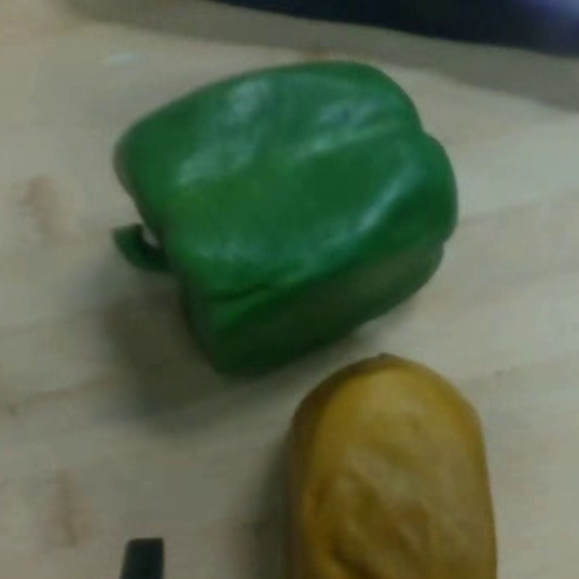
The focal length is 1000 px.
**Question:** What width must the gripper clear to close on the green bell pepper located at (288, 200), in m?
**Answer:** Approximately 0.075 meters

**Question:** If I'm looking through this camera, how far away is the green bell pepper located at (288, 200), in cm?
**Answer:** Approximately 24.9 centimeters

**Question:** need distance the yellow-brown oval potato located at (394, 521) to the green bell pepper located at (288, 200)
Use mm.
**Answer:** Approximately 83 millimeters

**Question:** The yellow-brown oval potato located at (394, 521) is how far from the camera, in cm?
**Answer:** Approximately 23.1 centimeters

